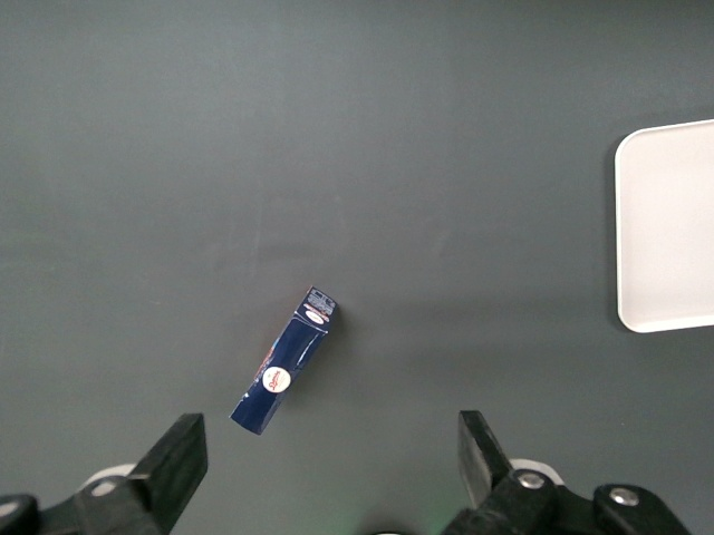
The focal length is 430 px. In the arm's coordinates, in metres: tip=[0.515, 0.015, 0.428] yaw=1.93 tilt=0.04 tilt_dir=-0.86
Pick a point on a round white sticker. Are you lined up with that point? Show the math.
Round white sticker: pixel (276, 378)
Going straight down, the gripper lands at: (362, 254)
Offset right in the image ≈ -0.092 m
Offset up in the image ≈ -0.119 m
Image right, in the arm's axes = (cos(yaw), sin(yaw)) = (cos(1.93), sin(1.93)) = (-0.352, 0.936)
Image up, in the arm's axes = (-sin(yaw), cos(yaw)) = (-0.936, -0.352)
Move = offset right × image right + offset up × image up = -0.092 × (-0.352, 0.936) + (-0.119) × (-0.936, -0.352) = (0.144, -0.044) m
Target = tip + move = (0.515, 0.015) + (0.144, -0.044) = (0.659, -0.029) m
Length of the move = √(0.144² + (-0.044)²) = 0.151 m
Lined up (within 0.02 m)? 0.151 ≥ 0.02, so no
